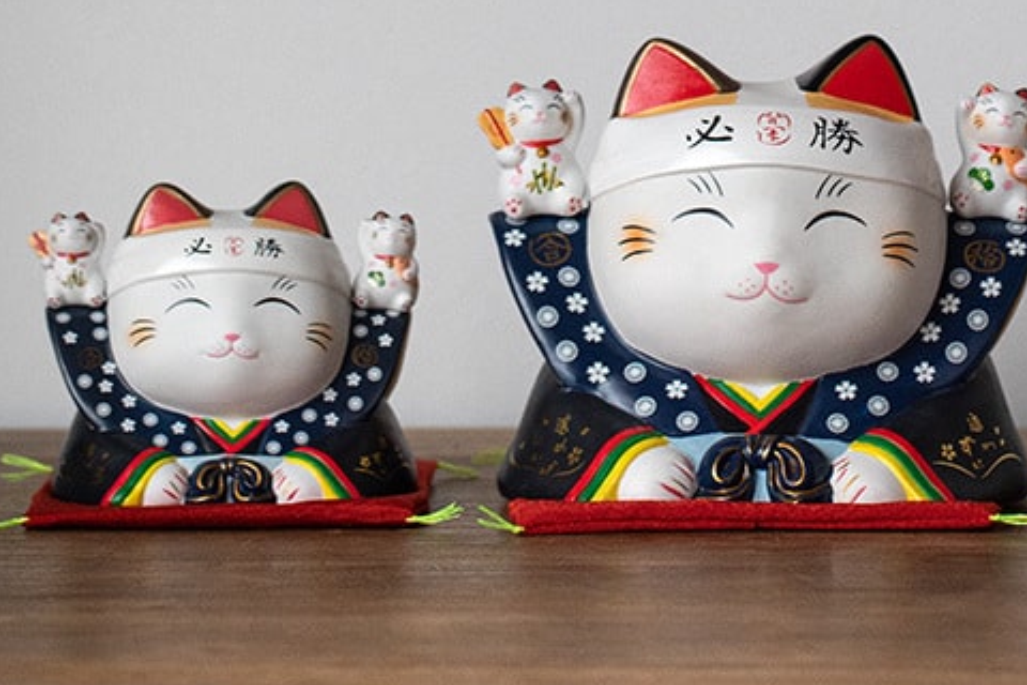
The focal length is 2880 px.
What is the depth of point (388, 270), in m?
0.959
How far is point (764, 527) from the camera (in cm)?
92.7
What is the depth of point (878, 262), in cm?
92.7
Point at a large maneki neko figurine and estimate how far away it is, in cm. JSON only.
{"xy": [764, 298], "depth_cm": 91.8}
